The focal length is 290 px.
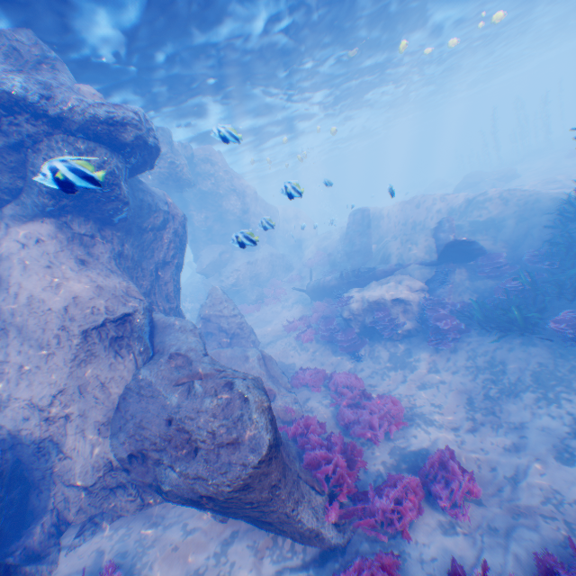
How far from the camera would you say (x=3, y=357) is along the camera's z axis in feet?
23.2

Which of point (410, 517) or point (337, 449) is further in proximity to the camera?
point (337, 449)

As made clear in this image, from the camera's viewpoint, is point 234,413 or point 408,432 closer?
point 234,413

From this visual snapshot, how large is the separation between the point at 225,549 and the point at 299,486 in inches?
70.5

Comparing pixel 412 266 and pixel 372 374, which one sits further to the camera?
pixel 412 266

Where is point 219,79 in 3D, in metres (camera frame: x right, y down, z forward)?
(-3.35, -10.13, 14.01)

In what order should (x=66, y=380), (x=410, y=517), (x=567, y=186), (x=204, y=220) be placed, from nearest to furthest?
1. (x=410, y=517)
2. (x=66, y=380)
3. (x=567, y=186)
4. (x=204, y=220)

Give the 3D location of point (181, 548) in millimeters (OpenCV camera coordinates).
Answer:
(-2108, 5149, 5691)

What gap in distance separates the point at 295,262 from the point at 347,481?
24937mm

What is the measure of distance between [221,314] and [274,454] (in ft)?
32.9

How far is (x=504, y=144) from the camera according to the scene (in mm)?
77000

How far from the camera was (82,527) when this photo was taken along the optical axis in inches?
245

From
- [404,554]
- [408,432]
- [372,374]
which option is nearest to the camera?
[404,554]

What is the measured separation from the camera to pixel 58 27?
802 centimetres

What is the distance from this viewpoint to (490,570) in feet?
15.3

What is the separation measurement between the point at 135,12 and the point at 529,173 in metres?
35.9

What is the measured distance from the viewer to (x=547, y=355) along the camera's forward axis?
339 inches

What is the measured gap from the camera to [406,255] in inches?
588

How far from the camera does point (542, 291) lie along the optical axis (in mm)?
10227

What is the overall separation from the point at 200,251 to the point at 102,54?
57.2 feet

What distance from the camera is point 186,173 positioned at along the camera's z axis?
1731 cm

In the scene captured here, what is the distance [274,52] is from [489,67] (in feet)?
131

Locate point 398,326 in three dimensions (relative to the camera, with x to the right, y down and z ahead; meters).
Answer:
(4.92, 1.71, 12.85)
